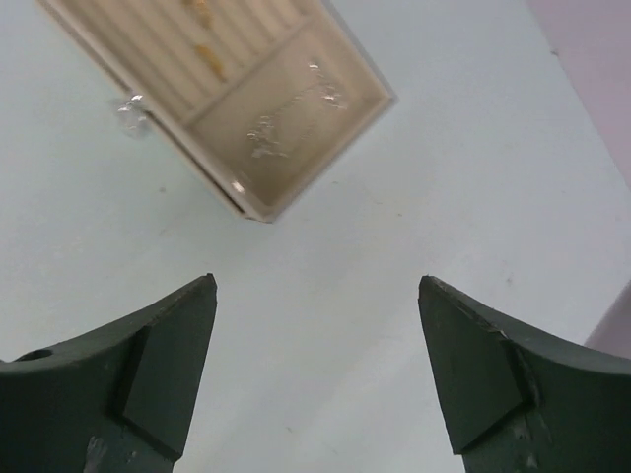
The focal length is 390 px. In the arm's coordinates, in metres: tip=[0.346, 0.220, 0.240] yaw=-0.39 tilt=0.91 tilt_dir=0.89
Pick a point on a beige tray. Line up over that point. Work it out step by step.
Beige tray: at (259, 88)
Going straight down, the gripper lands at: (238, 251)
Offset right in the image ≈ 0.004 m
Offset up in the image ≈ 0.121 m
Image right, in the arm's axes = (cos(yaw), sin(yaw)) = (cos(-0.39), sin(-0.39)) = (0.925, -0.380)
Image up, in the arm's axes = (-sin(yaw), cos(yaw)) = (0.380, 0.925)
Move = offset right * image right + offset up * image up = 0.004 * (0.925, -0.380) + 0.121 * (0.380, 0.925) = (0.050, 0.110) m
Goal = tip + move = (0.346, 0.220) + (0.050, 0.110) = (0.396, 0.330) m
Length of the move = sqrt(0.050^2 + 0.110^2) = 0.121 m
Already lined up (within 0.02 m)? 0.121 >= 0.02, so no
